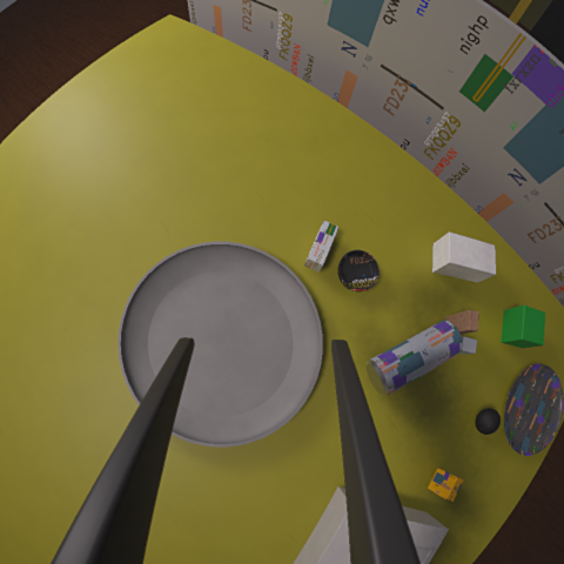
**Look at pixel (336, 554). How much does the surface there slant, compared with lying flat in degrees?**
0

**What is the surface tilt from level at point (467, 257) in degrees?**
0

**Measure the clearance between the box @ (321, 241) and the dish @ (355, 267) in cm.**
2.0

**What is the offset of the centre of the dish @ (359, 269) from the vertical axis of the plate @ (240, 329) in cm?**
21.3

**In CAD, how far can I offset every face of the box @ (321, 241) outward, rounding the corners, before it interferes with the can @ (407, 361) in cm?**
13.7

